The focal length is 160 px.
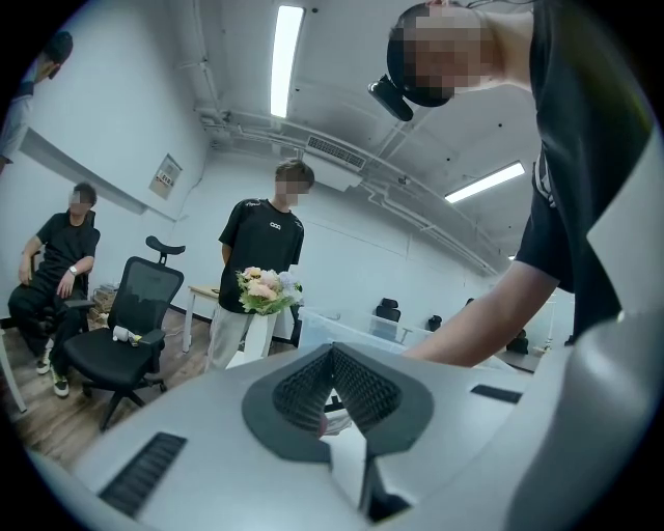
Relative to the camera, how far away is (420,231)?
135.83 inches

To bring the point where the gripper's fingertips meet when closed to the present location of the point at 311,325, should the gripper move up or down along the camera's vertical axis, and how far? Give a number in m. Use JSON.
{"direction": "down", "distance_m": 0.129}

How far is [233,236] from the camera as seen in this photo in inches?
31.37

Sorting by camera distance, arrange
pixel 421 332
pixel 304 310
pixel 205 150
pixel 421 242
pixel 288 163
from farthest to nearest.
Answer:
1. pixel 421 242
2. pixel 205 150
3. pixel 288 163
4. pixel 421 332
5. pixel 304 310

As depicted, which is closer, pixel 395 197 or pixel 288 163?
pixel 288 163

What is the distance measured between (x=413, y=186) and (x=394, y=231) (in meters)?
1.029

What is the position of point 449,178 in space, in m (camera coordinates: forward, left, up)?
(2.476, -2.346, 1.743)

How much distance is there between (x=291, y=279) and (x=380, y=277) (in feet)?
9.156

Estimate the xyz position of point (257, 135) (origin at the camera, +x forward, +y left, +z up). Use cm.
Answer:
(193.4, 117.9, 207.7)

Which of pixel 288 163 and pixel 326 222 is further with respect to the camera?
pixel 326 222

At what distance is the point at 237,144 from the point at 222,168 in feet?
1.814

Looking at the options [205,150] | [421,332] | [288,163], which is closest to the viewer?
[421,332]

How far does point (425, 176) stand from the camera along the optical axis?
8.779 ft

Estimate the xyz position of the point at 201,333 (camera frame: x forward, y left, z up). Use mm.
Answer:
(1769, 1863, -968)

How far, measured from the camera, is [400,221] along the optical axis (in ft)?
10.841

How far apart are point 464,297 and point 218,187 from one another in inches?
258.77

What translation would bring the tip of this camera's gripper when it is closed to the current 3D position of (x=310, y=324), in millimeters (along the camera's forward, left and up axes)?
(357, 74, -127)

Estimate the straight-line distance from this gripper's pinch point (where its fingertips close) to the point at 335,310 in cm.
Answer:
60.8

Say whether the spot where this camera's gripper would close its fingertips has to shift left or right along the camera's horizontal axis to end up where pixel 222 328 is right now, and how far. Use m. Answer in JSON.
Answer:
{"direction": "left", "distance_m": 0.613}

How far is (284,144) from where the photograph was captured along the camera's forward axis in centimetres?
214.9

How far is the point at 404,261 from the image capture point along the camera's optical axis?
10.756 ft

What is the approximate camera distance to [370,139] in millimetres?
2089

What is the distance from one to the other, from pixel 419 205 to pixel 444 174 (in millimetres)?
816

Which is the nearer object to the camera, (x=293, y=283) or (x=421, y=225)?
(x=293, y=283)

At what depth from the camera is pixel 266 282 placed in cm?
52.2

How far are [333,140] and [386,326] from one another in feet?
7.877

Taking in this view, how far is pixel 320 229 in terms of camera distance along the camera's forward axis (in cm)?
280.8
